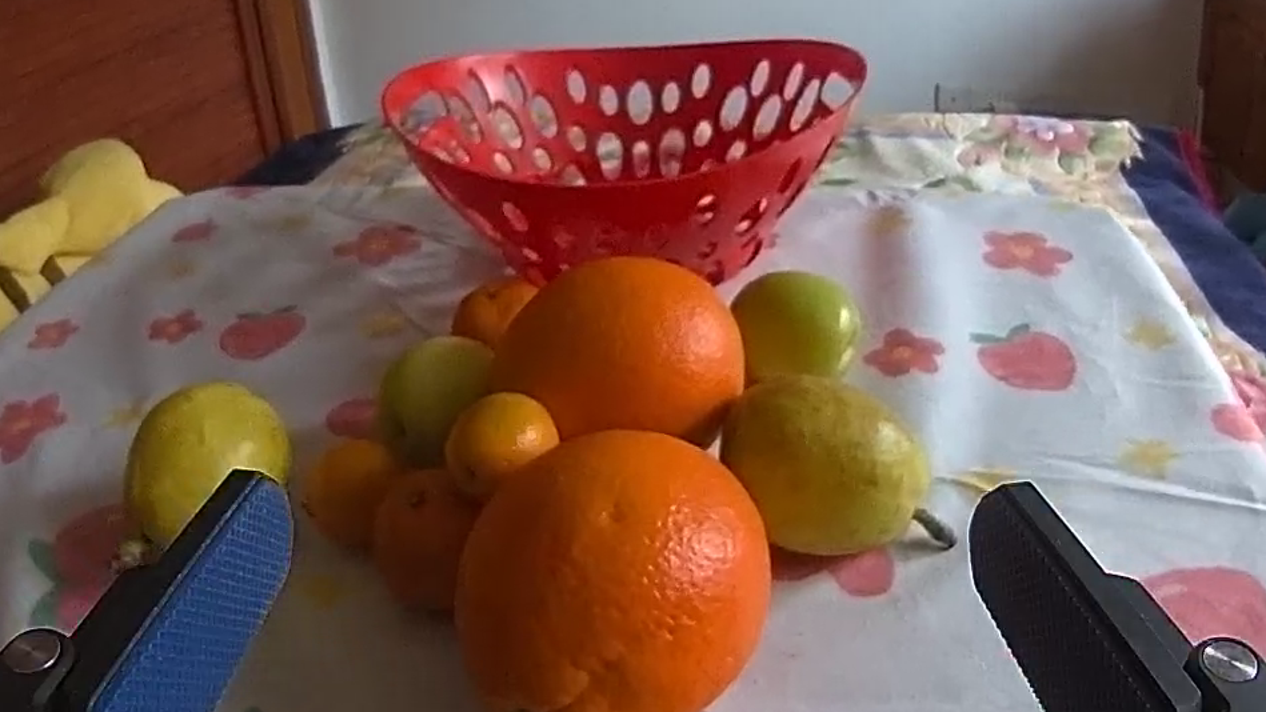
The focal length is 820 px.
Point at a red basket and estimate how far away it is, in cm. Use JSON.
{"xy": [627, 150], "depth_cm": 51.4}
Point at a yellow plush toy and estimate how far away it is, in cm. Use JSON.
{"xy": [94, 192], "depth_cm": 68.0}
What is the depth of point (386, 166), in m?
1.287
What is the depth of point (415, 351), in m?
0.293
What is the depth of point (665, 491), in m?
0.185
